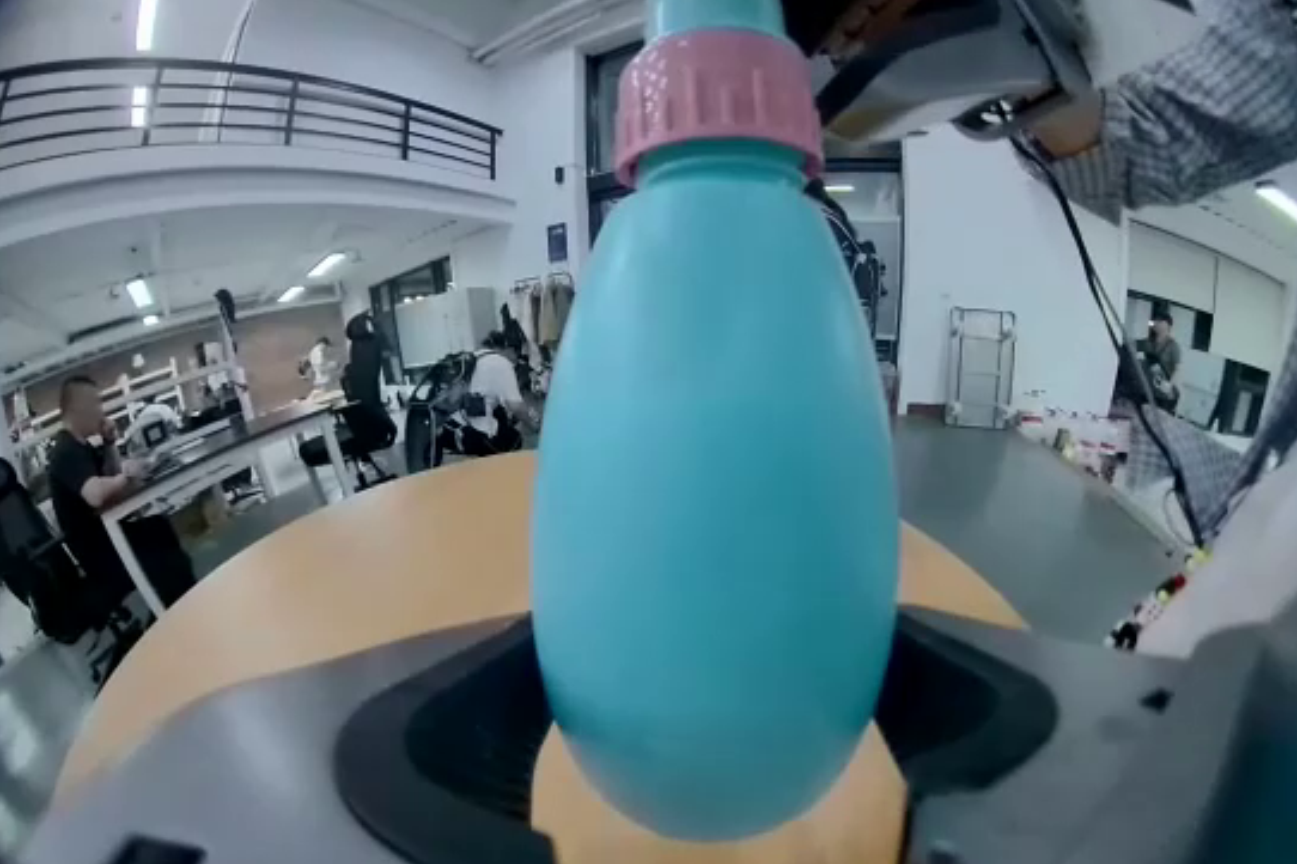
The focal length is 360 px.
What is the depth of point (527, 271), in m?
4.382
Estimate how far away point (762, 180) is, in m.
0.052
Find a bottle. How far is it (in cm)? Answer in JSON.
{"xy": [714, 503], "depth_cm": 4.8}
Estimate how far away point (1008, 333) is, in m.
2.898
